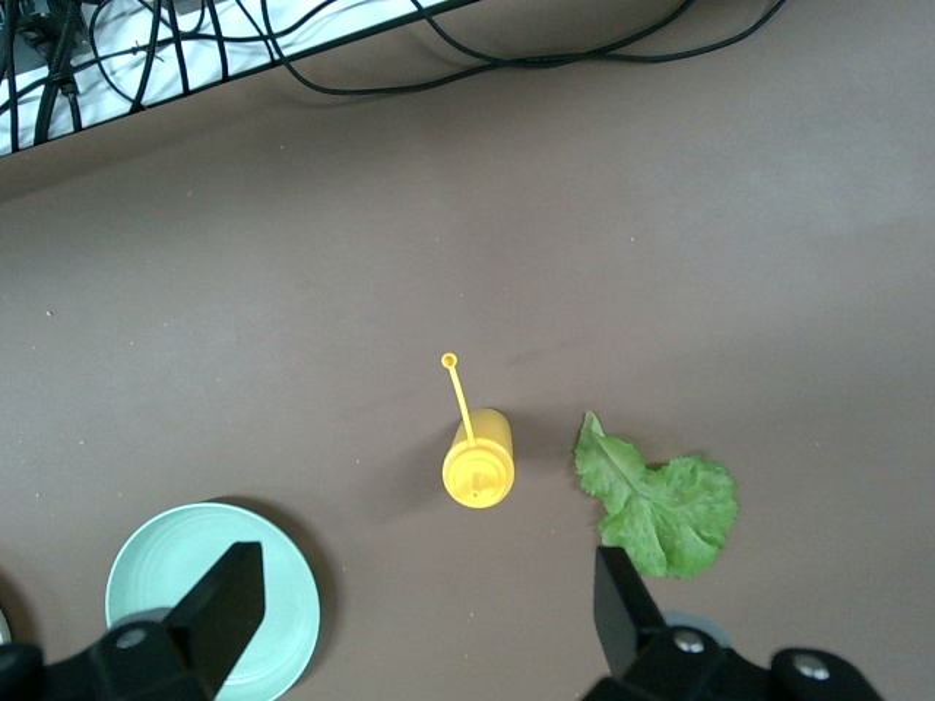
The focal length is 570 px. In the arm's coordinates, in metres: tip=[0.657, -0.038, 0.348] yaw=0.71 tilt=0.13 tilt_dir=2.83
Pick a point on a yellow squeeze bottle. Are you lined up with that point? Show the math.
Yellow squeeze bottle: pixel (478, 460)
Where the gripper would land: (473, 440)
Offset right in the image ≈ 0.004 m
Offset up in the image ≈ -0.011 m
Image right, in the arm's axes = (cos(yaw), sin(yaw)) = (cos(0.71), sin(0.71)) = (0.758, 0.652)
Image up, in the arm's axes = (-sin(yaw), cos(yaw)) = (-0.652, 0.758)
Move = offset right * image right + offset up * image up = 0.004 * (0.758, 0.652) + (-0.011) * (-0.652, 0.758) = (0.010, -0.006) m
New position = tip + move = (0.657, -0.038) + (0.010, -0.006) = (0.667, -0.044) m
Length of the move = sqrt(0.010^2 + (-0.006)^2) = 0.012 m
Lined up (within 0.02 m)? 0.012 < 0.02, so yes
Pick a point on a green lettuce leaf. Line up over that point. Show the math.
Green lettuce leaf: pixel (669, 517)
Where the gripper would land: (473, 440)
Offset right in the image ≈ 0.164 m
Offset up in the image ≈ -0.091 m
Image right, in the arm's axes = (cos(yaw), sin(yaw)) = (cos(0.71), sin(0.71)) = (0.758, 0.652)
Image up, in the arm's axes = (-sin(yaw), cos(yaw)) = (-0.652, 0.758)
Move = offset right * image right + offset up * image up = 0.164 * (0.758, 0.652) + (-0.091) * (-0.652, 0.758) = (0.184, 0.038) m
New position = tip + move = (0.657, -0.038) + (0.184, 0.038) = (0.841, 0.000) m
Length of the move = sqrt(0.184^2 + 0.038^2) = 0.188 m
Lined up before the move (within 0.02 m)? 0.188 >= 0.02, so no
